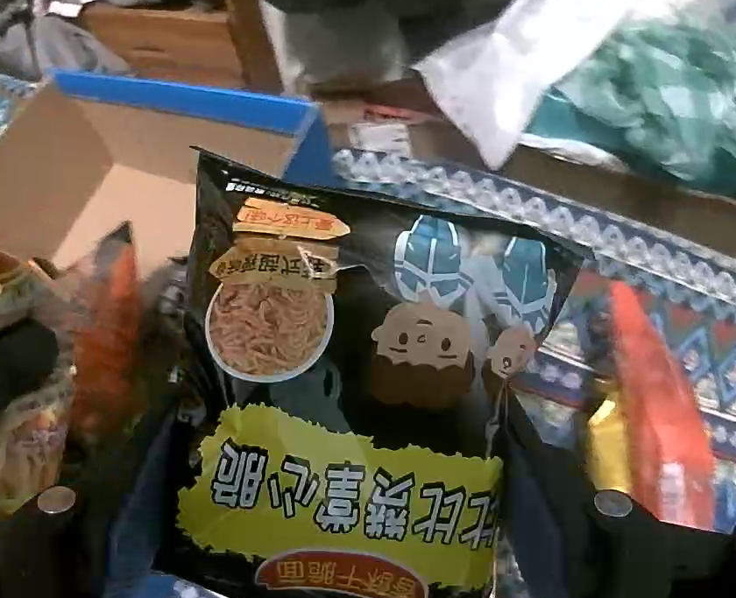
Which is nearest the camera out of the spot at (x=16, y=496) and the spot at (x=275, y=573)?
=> Closer: the spot at (x=275, y=573)
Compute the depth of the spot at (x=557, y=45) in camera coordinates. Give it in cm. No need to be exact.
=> I'd say 40 centimetres.
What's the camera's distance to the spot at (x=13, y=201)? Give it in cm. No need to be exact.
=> That's 33 centimetres.
